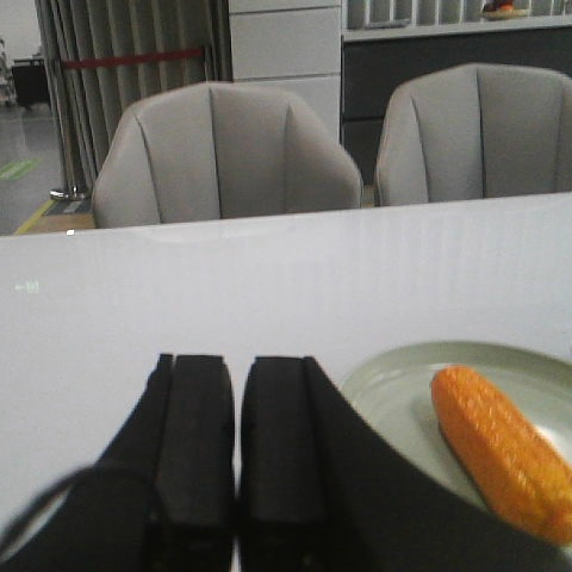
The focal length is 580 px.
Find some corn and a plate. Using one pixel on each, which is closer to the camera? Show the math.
Corn: at (528, 485), depth ≈ 29.9 cm
Plate: at (570, 404), depth ≈ 40.1 cm
Depths: 29.9 < 40.1
Answer: corn
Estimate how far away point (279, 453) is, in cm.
8.6
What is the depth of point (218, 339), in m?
0.546
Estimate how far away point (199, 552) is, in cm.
7.3
